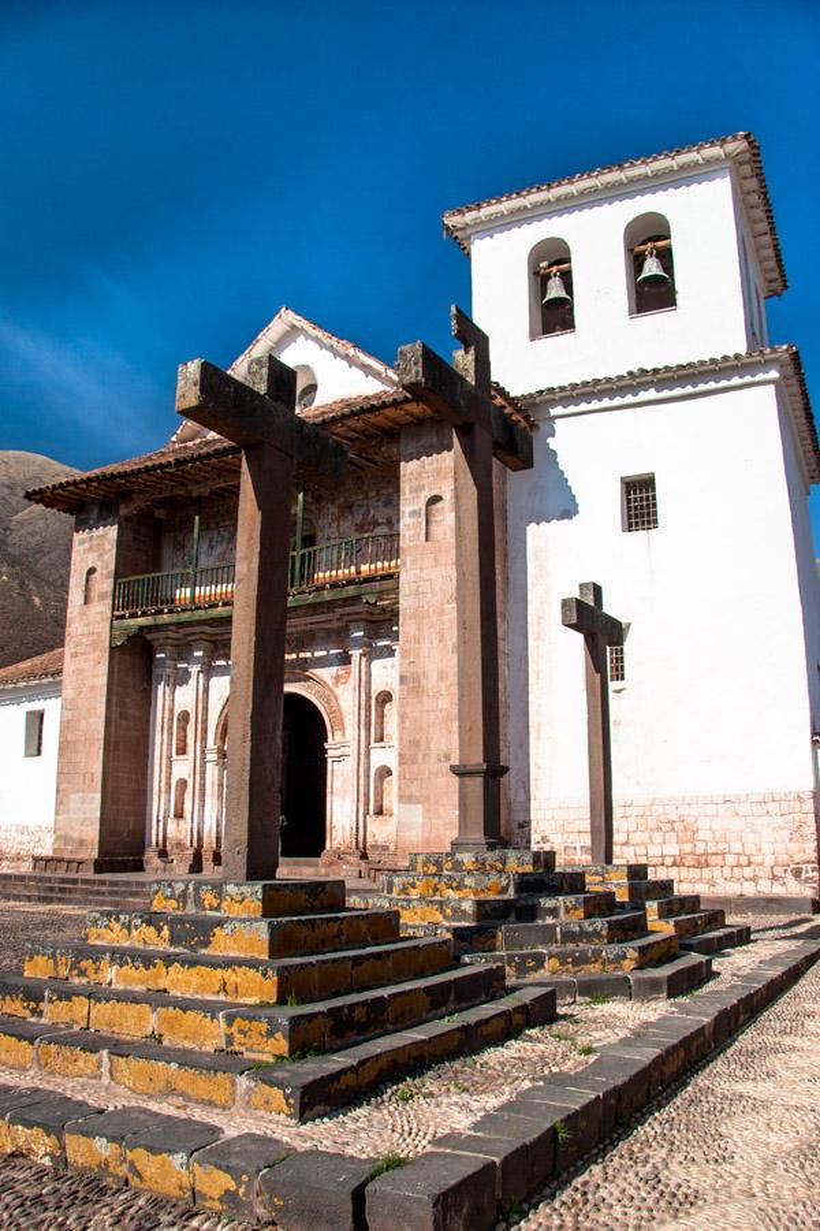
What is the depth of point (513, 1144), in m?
3.047
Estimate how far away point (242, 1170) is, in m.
2.787
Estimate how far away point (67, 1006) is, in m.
4.176
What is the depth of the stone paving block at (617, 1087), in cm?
379.1
